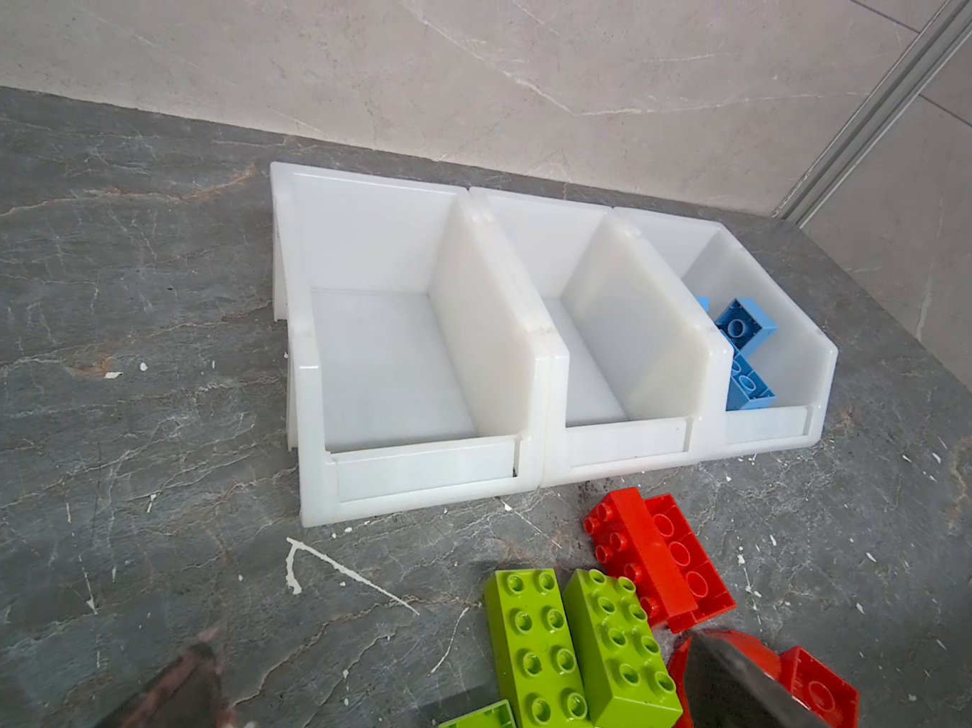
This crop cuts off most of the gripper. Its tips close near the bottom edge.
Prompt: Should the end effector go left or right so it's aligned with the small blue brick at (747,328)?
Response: right

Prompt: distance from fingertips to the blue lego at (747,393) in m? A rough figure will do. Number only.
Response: 0.32

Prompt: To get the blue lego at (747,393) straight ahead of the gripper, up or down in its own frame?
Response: down

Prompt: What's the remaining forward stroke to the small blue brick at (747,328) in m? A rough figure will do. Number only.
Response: 0.28

